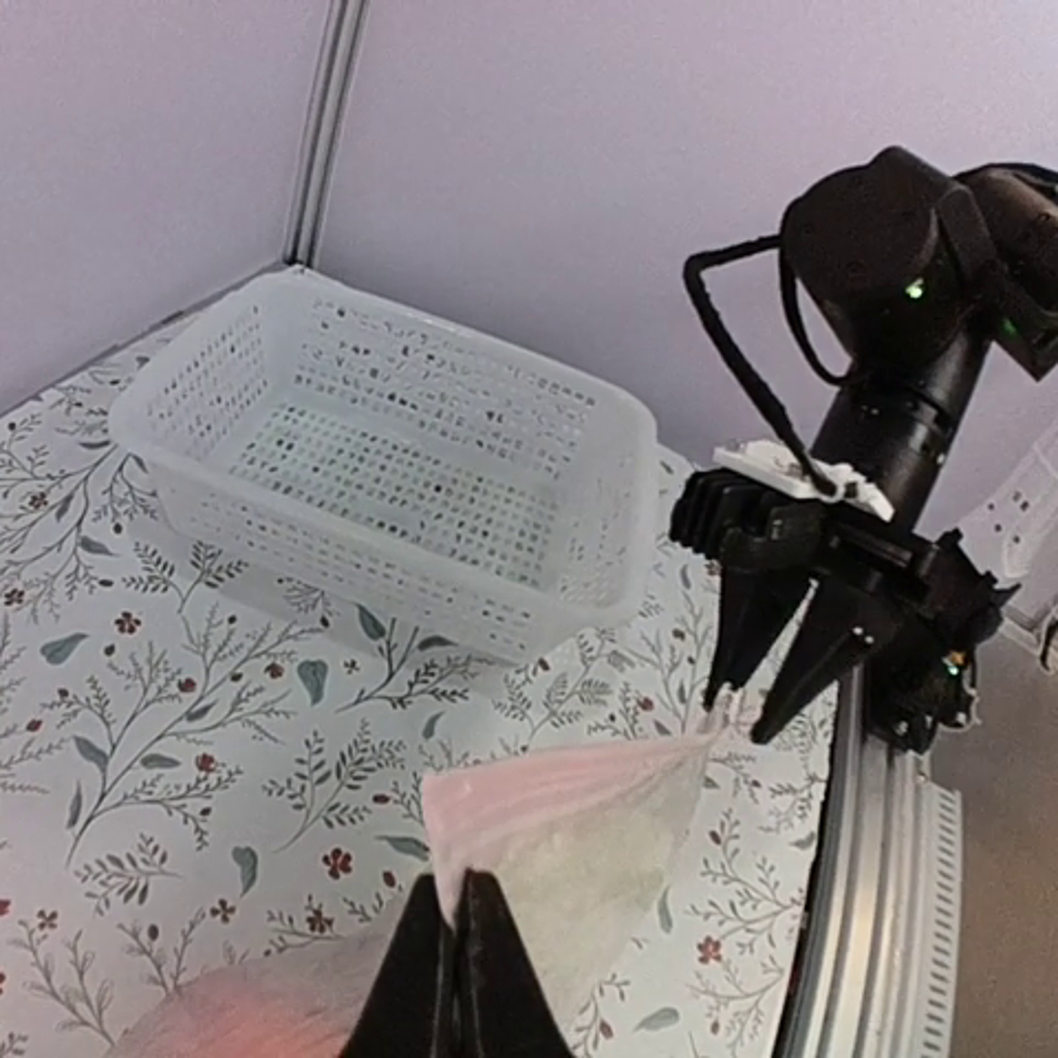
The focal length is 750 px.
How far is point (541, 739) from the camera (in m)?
0.469
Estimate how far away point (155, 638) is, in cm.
44.5
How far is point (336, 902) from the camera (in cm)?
35.9
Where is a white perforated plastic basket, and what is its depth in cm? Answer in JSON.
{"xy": [411, 463], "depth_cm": 62.7}
